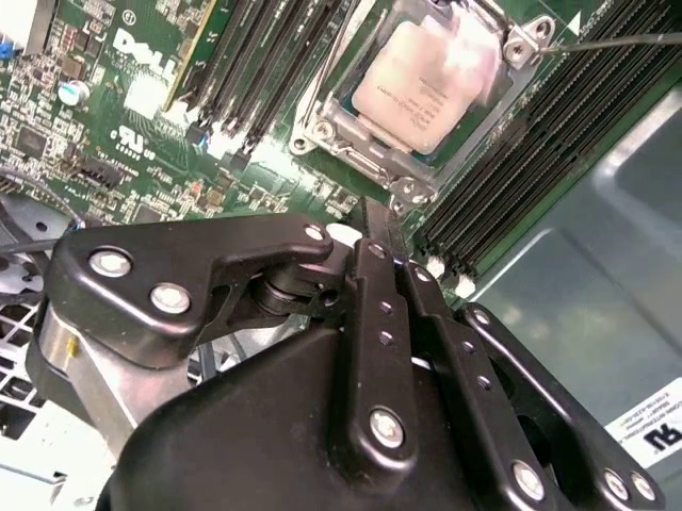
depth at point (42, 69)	17.4 centimetres
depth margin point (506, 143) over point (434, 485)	12.4 centimetres
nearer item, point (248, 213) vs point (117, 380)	point (117, 380)
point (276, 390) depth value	6.8 centimetres
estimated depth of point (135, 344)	6.6 centimetres
